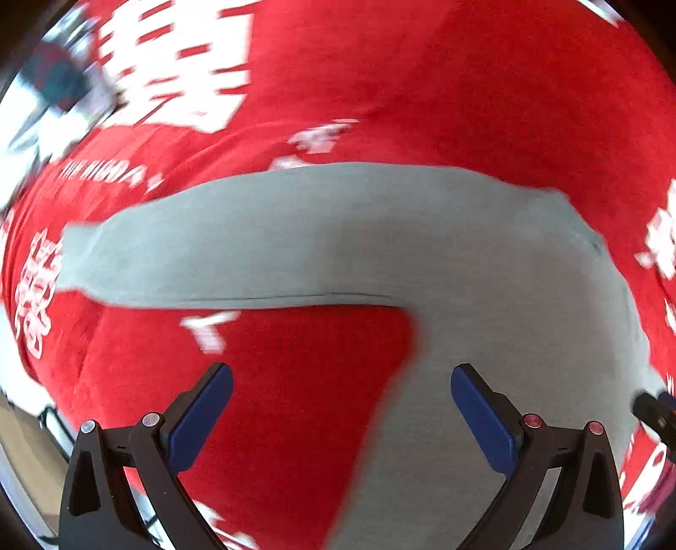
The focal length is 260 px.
how far is it the red cloth at (423, 85) to the sweater at (380, 237)
[mm] Roughly 165 millimetres.
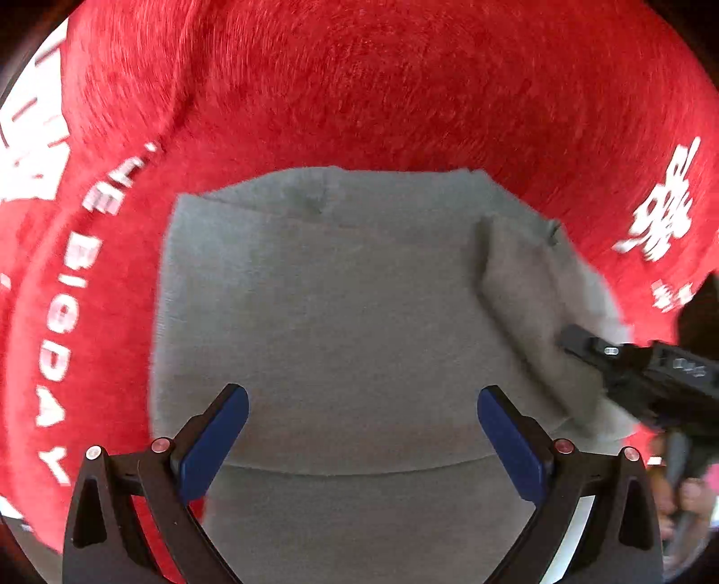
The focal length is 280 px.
how far is it the point at (168, 304) to the red cloth at (360, 90)
[mm] Roughly 168 millimetres.
